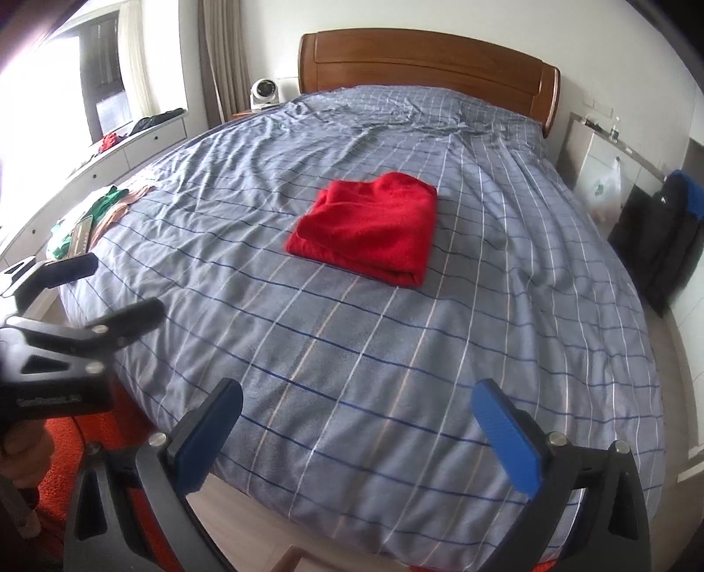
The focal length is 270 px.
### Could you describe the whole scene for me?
A bedroom is seen from behind a pair of dark gripper jaws with blue pads, facing a large bed with a grey checked cover and a wooden headboard. A folded red cloth lies on the bed. There is a bright window on the left, and a pale cabinet and dark clothing are on the right.

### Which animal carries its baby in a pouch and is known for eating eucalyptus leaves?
The koala

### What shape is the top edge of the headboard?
Gently curved, like a low arch

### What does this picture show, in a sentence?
It shows a folded red cloth on a bed with a grey checked cover, with gripper jaws in the foreground.

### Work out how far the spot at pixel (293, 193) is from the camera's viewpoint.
It's roughly 0.486m from the lens.

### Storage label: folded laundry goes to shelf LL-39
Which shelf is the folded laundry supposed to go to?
Shelf LL-39

